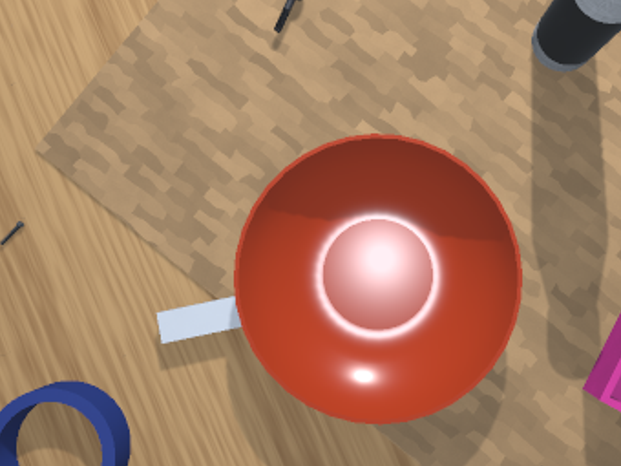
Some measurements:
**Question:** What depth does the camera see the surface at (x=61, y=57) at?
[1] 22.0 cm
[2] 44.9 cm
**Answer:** 2

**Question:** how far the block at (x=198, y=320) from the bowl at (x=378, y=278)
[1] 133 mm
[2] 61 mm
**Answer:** 1

